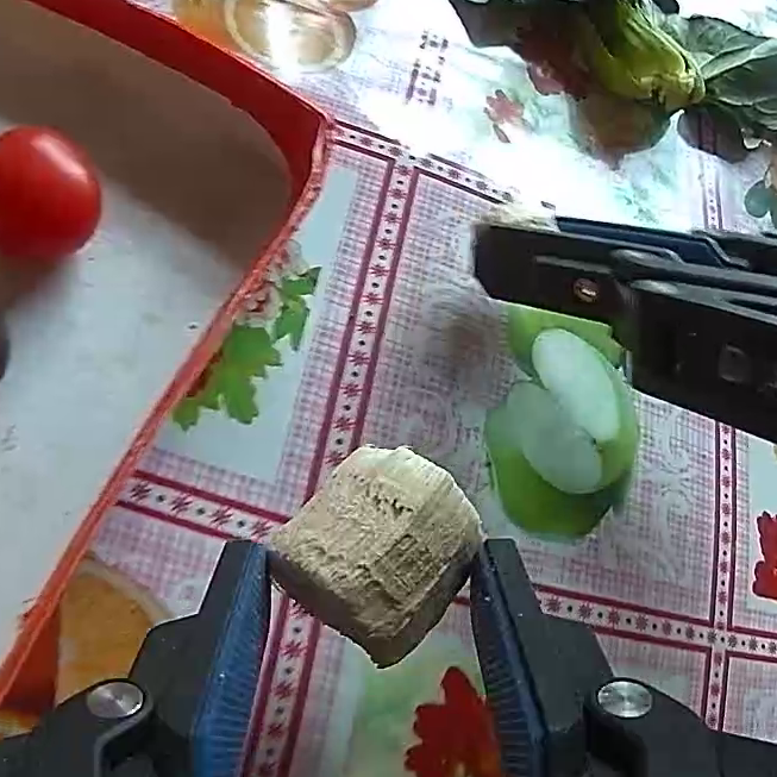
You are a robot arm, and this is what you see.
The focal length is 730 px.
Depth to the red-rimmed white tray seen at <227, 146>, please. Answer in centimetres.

Approx. 19.2cm

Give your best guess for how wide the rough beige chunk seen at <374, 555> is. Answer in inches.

Approx. 1.1in

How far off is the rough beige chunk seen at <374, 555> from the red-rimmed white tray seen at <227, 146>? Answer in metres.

Approx. 0.128m

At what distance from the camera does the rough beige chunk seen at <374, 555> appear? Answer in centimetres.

Approx. 11.1cm

